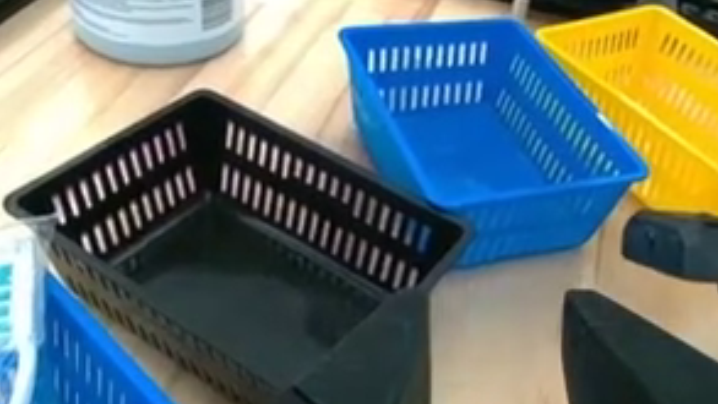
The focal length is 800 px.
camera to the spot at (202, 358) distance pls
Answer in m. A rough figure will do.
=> 0.30 m
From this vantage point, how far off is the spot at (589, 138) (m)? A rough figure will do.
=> 0.40 m
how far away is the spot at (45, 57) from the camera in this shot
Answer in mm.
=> 493 mm
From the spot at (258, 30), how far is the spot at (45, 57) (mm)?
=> 133 mm
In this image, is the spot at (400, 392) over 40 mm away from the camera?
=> yes
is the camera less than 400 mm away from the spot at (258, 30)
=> no
